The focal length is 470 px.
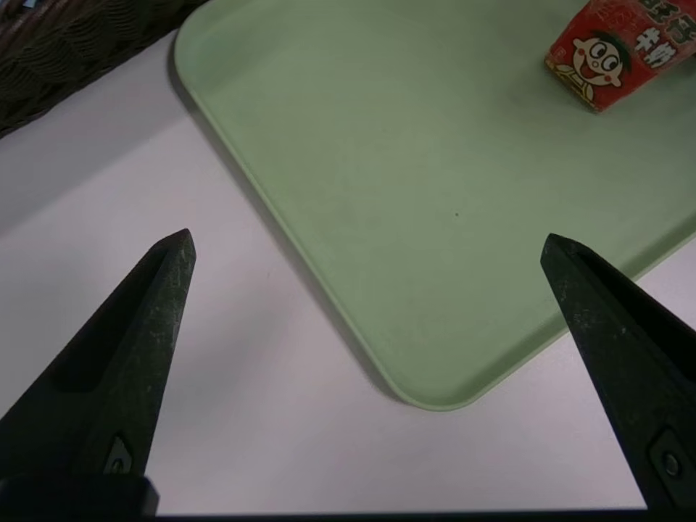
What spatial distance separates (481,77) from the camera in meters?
0.283

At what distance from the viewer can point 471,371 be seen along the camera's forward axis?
0.261 metres

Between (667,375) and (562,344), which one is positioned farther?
(562,344)

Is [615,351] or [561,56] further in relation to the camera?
[561,56]

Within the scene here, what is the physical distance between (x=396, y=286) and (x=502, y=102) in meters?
0.128

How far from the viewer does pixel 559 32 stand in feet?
0.951

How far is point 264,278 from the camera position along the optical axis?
264 mm

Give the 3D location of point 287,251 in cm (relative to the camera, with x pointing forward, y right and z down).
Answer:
(26.6, -3.5, -0.6)

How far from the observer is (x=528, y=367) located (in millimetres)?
266

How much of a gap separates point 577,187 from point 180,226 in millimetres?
232

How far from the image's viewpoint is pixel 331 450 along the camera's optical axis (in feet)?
0.833

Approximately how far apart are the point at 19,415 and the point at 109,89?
25.7 centimetres

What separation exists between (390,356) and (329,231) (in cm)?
7.8

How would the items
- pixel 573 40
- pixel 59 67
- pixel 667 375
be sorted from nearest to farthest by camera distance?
pixel 667 375 < pixel 59 67 < pixel 573 40

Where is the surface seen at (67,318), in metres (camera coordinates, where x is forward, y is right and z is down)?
(0.255, -0.157, 0.032)

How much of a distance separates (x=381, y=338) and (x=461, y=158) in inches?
4.51

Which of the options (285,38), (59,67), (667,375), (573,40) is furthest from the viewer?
(285,38)

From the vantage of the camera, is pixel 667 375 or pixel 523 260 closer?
pixel 667 375

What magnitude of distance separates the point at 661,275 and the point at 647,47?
128 mm

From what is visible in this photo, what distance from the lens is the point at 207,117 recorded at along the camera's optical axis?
261mm

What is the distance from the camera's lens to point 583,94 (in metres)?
0.275

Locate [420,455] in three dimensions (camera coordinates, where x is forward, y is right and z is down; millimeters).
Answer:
(256, 39, 107)

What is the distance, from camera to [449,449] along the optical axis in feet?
0.845
